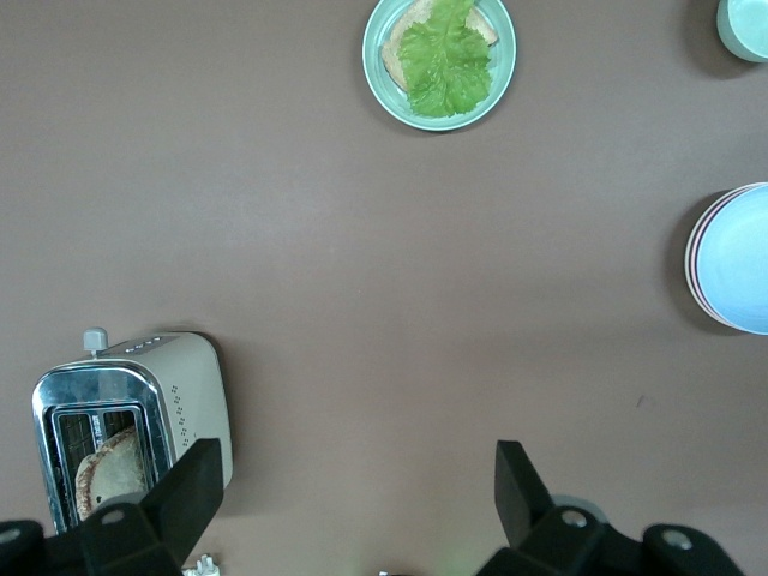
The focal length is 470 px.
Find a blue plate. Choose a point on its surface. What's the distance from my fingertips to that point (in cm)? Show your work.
Where the fingertips would meet: pixel (358, 469), depth ≈ 16.4 cm
Blue plate: pixel (732, 258), depth ≈ 60.7 cm
Forward = object depth - fingertip depth = 60.7 - 16.4 = 44.3 cm
Right of the fingertips ≈ 46.5 cm
Down from the fingertips ≈ -10.8 cm
Total distance = √(forward² + right² + down²) = √(44.3² + 46.5² + (-10.8)²) = 65.1 cm
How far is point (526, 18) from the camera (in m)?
0.616
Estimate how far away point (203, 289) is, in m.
0.676
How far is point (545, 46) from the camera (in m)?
0.619
